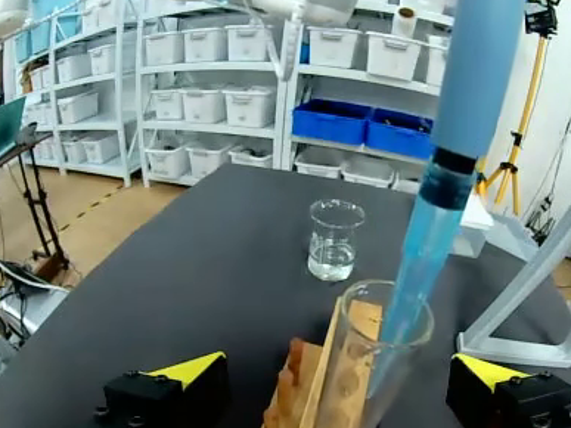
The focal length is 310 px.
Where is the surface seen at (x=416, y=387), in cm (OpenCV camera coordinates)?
(11.8, 16.1, 23.8)

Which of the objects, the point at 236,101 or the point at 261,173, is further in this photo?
the point at 236,101

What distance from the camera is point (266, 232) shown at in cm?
46.9

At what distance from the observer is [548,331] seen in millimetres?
275

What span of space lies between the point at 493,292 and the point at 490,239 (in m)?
0.111

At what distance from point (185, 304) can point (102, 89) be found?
332.9 cm

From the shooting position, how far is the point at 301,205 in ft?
1.797

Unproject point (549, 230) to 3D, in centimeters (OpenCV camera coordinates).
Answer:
(214.7, 7.8, 188.3)

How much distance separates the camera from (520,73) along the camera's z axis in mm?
1542

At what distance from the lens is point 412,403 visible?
22.3 cm

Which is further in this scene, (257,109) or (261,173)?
(257,109)

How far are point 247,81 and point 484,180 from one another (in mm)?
1791

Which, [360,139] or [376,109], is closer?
[360,139]

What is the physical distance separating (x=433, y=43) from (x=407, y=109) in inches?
29.11

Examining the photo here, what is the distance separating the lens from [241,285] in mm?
366

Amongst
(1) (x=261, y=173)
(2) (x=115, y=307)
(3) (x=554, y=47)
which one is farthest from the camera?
(3) (x=554, y=47)

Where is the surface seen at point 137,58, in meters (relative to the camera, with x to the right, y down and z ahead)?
(-1.113, -1.139, 1.886)

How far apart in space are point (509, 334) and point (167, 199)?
2259mm

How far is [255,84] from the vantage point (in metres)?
2.224

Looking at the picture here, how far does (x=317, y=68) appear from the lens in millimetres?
1620

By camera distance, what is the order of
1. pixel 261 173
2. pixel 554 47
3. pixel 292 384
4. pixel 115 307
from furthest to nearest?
pixel 554 47
pixel 261 173
pixel 115 307
pixel 292 384

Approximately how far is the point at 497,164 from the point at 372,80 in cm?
117.4

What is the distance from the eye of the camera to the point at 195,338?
292 millimetres
